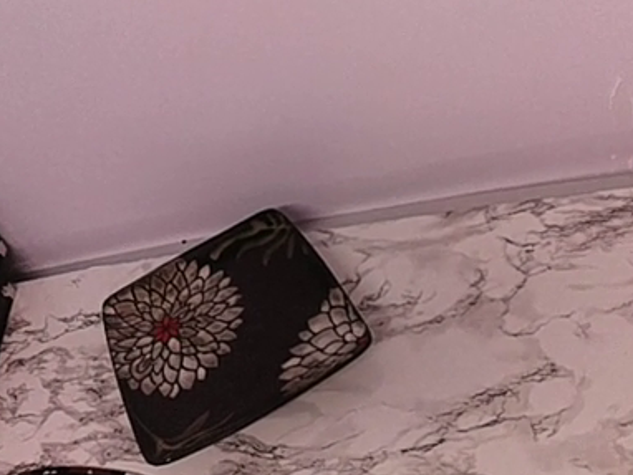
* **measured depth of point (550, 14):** 40cm
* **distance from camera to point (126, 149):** 51cm
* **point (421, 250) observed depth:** 48cm
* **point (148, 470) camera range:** 40cm
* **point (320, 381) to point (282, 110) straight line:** 23cm
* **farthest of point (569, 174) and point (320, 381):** Point (569, 174)
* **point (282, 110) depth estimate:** 48cm
